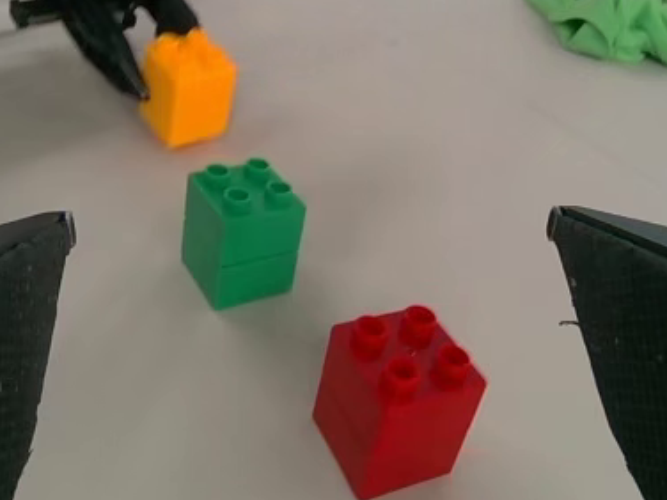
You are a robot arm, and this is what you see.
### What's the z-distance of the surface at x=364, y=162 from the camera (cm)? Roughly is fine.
Around 35 cm

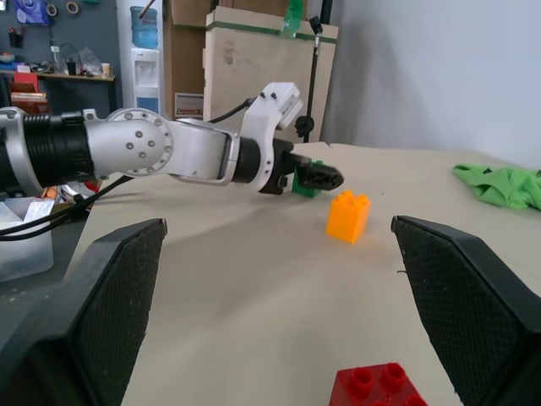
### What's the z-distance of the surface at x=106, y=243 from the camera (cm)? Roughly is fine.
Around 7 cm

